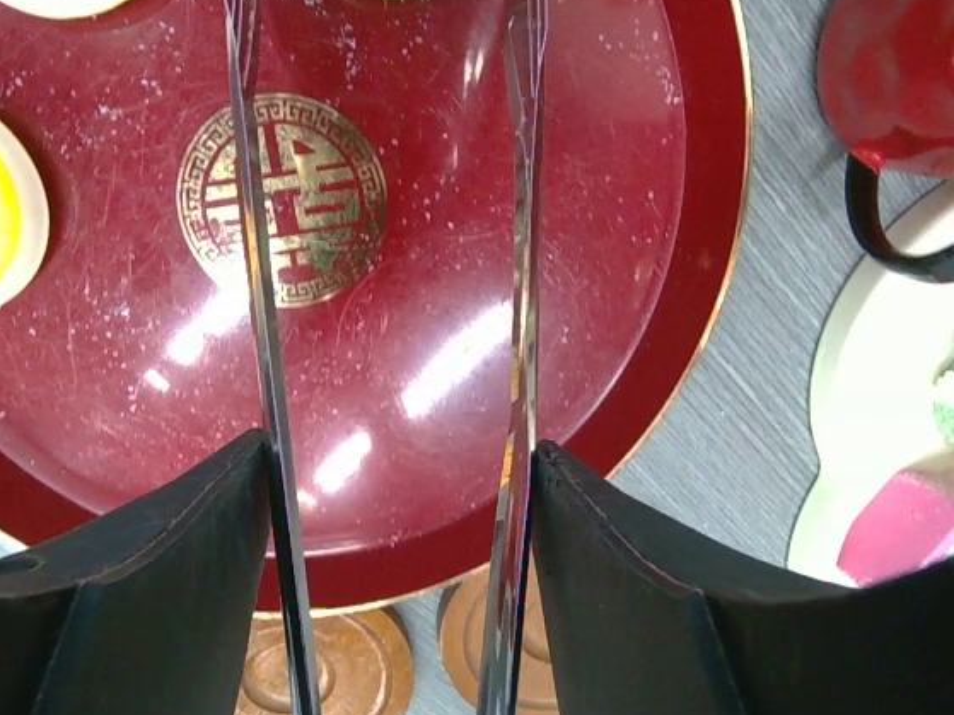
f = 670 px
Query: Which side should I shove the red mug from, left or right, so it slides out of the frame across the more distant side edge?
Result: Right.
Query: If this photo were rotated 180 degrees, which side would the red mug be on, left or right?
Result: Left.
